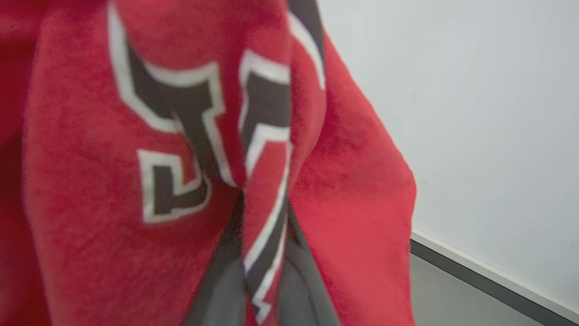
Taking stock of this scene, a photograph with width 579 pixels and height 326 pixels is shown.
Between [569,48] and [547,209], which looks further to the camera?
[547,209]

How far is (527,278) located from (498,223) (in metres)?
0.129

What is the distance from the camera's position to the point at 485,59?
56.8 cm

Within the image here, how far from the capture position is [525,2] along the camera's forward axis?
1.656 ft

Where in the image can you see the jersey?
[100,177]

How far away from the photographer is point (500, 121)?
1.917ft

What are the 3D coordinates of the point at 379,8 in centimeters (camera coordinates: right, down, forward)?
(18.0, -31.2, 65.7)

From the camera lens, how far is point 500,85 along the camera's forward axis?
56.6 cm

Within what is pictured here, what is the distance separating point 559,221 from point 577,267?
0.097 metres

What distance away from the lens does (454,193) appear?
687 millimetres

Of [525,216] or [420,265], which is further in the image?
[420,265]

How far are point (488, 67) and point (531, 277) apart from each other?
42.5 centimetres

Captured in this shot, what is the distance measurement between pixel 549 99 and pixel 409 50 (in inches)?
9.88

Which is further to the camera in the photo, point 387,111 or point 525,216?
point 387,111

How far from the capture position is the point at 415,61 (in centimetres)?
64.6

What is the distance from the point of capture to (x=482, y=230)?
672mm

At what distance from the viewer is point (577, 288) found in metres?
0.587

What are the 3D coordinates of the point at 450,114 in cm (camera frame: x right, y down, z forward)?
(31.2, -9.4, 63.8)
